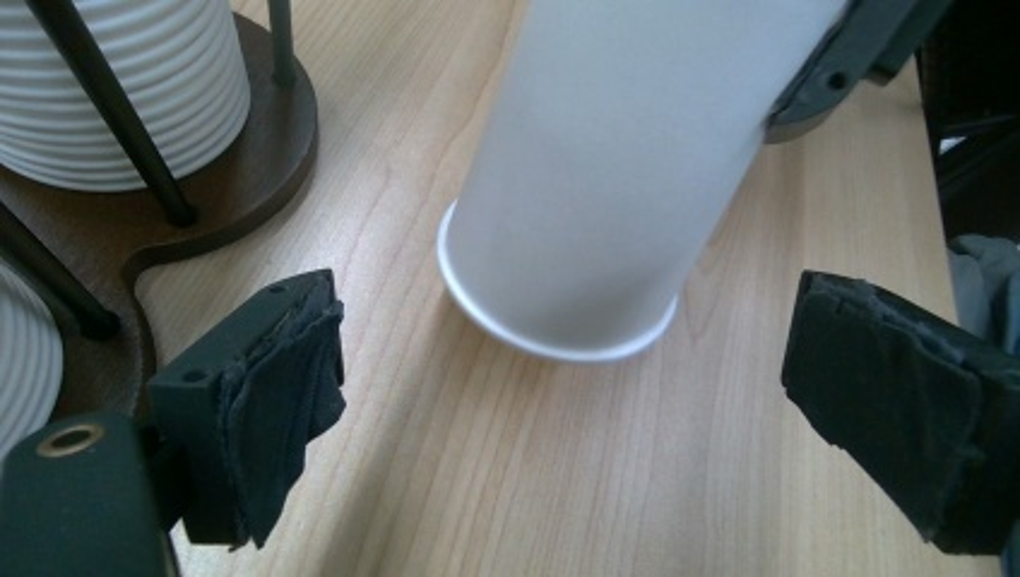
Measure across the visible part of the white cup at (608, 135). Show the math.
Real span ≈ 5.7 cm
Edge pixels: (506, 79), (727, 201)
Span in the image = √((727 − 506)² + (201 − 79)²) = 252 px
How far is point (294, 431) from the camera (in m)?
0.080
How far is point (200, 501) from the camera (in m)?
0.067
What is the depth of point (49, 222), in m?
0.143
